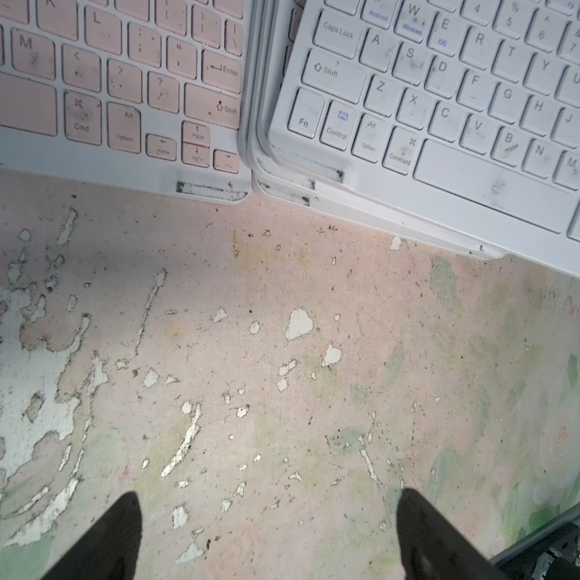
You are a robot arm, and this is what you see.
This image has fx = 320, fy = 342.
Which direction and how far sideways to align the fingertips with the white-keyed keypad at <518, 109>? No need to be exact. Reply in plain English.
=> Taken left-right from the claw, the white-keyed keypad at <518, 109> is located 13 cm right.
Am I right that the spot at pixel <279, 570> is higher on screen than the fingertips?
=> No.
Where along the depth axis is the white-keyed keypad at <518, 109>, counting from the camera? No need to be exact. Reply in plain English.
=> From the lens, the white-keyed keypad at <518, 109> is about 17 cm away.
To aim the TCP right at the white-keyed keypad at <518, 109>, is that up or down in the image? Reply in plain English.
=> Seen from the hand camera, aiming at the white-keyed keypad at <518, 109> calls for a shift up.
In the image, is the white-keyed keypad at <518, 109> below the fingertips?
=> No.
